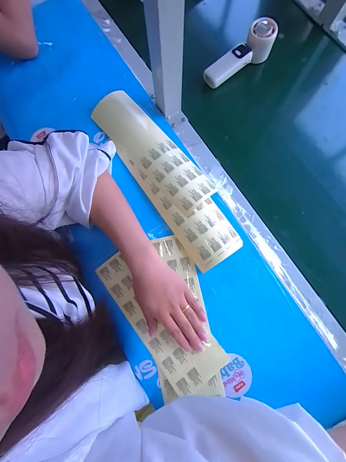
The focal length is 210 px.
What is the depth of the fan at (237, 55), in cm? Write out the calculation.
Edge pixels: (211, 88), (277, 23)
Actual span ~ 19.9 cm
Span in pixels = sqrt((277 - 211)**2 + (88 - 23)**2) = 93 px
Distance from the camera = focal length * actual span / span in pixels = 210 * 19.9 / 93 = 44.9 cm
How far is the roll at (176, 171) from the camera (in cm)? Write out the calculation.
Edge pixels: (111, 93), (228, 257)
Actual span ~ 38.4 cm
Span in pixels = sqrt((228 - 111)**2 + (257 - 93)**2) = 201 px
Distance from the camera = focal length * actual span / span in pixels = 210 * 38.4 / 201 = 40.1 cm
